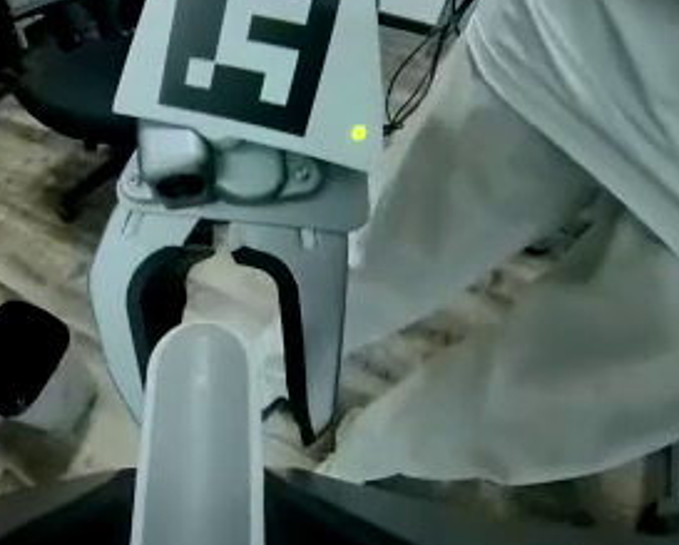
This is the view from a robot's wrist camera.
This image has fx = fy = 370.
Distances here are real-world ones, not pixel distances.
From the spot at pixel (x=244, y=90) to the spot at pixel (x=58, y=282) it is 111.6 centimetres.
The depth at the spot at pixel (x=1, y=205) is 99.3 centimetres.
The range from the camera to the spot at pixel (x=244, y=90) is 11.1 centimetres.
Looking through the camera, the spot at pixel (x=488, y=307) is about 125.3 centimetres away.
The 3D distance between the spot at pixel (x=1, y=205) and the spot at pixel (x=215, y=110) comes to 148.1 centimetres.
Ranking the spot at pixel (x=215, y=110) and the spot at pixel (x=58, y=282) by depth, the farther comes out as the spot at pixel (x=58, y=282).
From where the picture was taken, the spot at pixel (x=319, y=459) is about 84.3 centimetres away.
